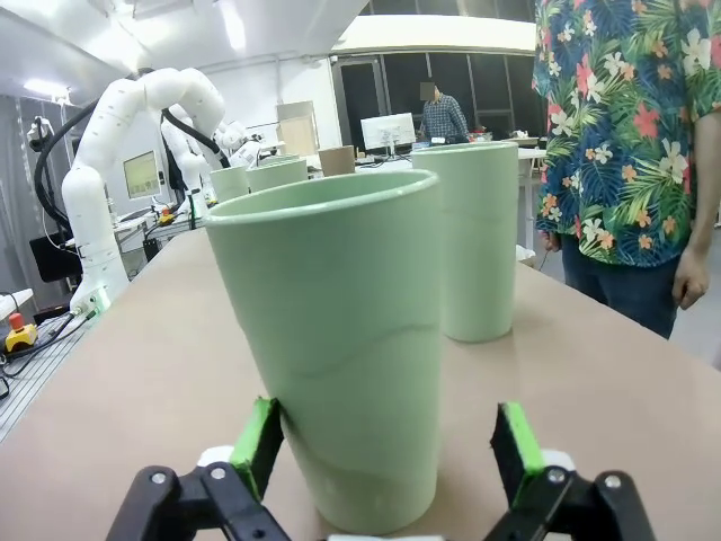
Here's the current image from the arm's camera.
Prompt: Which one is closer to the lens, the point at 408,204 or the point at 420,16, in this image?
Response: The point at 408,204.

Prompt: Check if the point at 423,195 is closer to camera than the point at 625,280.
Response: Yes.

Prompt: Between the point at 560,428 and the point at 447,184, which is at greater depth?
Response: My answer is the point at 447,184.

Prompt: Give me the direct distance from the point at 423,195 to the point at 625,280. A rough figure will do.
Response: Close to 28 in.

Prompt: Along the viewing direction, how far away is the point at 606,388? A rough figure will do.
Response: Its depth is about 10 in.

